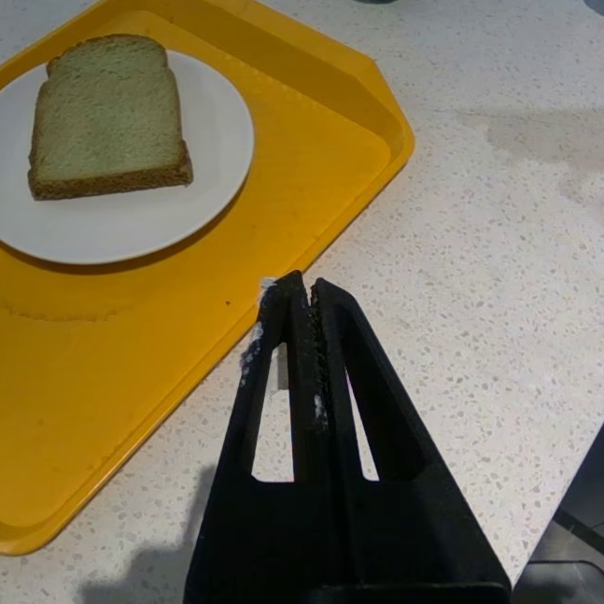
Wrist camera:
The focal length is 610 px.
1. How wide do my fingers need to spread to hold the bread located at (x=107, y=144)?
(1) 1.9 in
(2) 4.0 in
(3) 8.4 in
(2)
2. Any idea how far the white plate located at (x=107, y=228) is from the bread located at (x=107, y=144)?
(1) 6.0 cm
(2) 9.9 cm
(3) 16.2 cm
(1)
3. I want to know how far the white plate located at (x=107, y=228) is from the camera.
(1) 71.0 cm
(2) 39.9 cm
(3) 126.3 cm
(2)
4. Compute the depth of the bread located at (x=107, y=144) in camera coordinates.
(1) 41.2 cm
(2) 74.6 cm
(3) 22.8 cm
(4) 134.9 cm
(1)
